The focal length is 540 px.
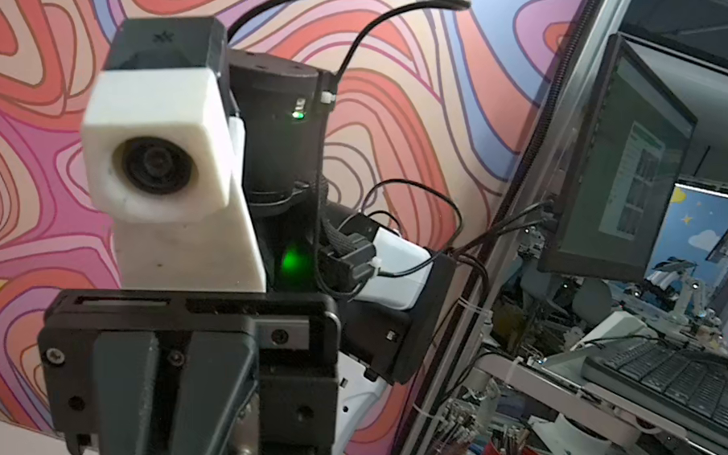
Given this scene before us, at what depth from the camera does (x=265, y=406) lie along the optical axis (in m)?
0.187

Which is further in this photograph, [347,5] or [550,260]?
[347,5]

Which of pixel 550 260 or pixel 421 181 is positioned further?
pixel 421 181

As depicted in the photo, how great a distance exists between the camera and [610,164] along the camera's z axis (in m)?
0.693

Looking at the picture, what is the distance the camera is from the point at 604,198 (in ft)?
2.312

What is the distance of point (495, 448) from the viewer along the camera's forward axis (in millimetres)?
923

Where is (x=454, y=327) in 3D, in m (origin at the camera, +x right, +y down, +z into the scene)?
(0.117, 0.135, 0.822)

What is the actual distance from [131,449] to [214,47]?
3.85 inches

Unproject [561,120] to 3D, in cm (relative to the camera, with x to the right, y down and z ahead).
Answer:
(22.9, -12.1, 77.3)

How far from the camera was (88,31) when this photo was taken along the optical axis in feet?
2.119

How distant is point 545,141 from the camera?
0.775 m

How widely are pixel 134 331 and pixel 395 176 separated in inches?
24.84

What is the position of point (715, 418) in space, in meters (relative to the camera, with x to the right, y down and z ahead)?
(0.301, 0.164, 0.578)

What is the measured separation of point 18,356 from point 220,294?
0.726 m

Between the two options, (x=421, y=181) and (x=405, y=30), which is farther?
(x=421, y=181)

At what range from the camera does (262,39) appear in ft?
2.281

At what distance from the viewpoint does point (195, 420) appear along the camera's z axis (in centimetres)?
13.8

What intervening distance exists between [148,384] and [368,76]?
63.4cm

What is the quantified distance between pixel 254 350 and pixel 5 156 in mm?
682

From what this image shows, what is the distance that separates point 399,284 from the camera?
1.611ft

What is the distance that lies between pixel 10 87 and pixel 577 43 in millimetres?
720
